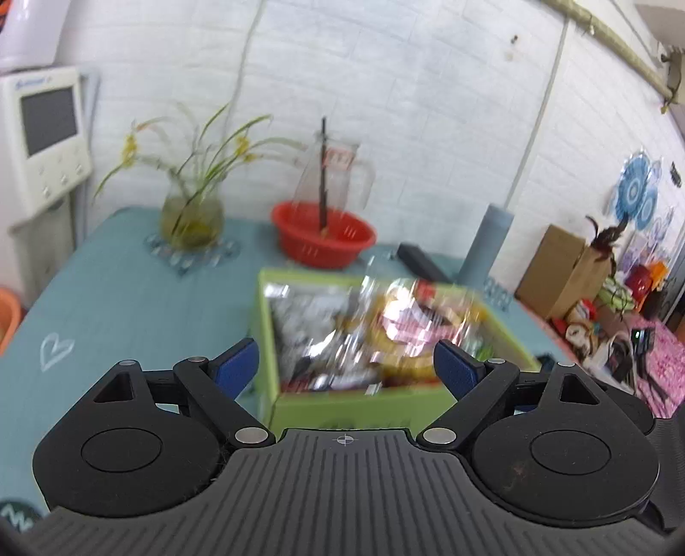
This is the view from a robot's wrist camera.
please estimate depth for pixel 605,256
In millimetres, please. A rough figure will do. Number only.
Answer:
687
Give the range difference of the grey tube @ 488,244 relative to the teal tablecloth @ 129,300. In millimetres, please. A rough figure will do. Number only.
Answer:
271
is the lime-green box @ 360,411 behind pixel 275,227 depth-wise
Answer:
no
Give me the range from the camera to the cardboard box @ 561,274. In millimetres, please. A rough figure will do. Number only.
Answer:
779
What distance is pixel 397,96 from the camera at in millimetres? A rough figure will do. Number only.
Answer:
561
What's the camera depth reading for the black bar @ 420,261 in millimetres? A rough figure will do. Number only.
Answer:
624
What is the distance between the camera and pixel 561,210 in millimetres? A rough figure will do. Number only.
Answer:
818
